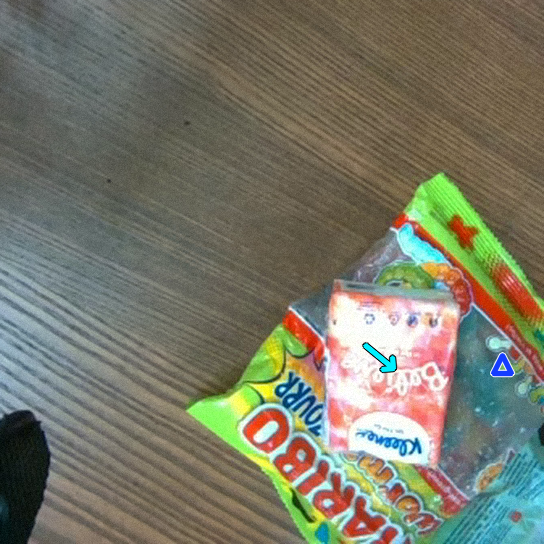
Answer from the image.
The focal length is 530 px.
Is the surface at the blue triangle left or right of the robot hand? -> right
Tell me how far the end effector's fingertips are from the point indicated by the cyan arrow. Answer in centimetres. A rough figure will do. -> 12 cm
